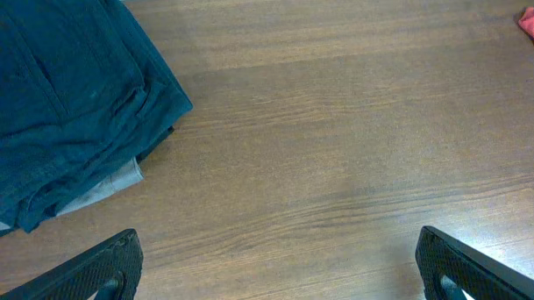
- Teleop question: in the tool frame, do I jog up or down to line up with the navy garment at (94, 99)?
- Down.
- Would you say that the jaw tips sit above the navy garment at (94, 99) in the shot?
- No.
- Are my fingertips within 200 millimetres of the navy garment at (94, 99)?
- No.
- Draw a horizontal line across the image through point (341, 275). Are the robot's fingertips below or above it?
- Above.
